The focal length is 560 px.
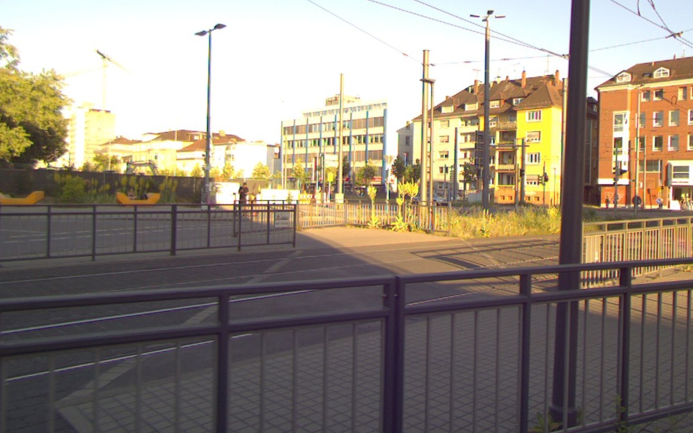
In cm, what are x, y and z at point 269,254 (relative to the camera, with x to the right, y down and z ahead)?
(-143, 68, 1072)

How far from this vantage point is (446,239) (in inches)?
575

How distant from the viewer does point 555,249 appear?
122 inches

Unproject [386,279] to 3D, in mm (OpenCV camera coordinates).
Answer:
(598, 875, 8268)

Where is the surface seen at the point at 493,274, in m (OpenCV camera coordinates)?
(2.33, 0.89, 8.84)

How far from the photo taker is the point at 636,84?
76.3 meters

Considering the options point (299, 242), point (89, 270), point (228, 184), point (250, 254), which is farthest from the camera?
point (228, 184)

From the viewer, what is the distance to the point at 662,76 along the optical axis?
7351cm

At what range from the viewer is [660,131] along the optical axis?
74.3m

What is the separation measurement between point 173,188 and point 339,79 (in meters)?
16.6

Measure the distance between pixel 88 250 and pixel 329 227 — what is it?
7.99m

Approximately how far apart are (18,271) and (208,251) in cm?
326

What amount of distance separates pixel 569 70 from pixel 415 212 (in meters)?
14.4

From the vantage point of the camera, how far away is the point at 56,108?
54.4 m

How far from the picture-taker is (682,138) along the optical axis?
72.4m

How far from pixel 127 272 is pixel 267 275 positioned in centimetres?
207

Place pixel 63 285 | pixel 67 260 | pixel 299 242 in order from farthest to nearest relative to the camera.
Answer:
pixel 299 242 → pixel 67 260 → pixel 63 285

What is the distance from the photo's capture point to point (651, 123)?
74971mm

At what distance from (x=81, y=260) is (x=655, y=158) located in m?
80.8

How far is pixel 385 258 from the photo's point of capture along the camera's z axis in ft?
34.7

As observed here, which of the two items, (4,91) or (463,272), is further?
(4,91)

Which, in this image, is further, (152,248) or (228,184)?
(228,184)

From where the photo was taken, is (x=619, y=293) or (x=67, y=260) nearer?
(x=619, y=293)
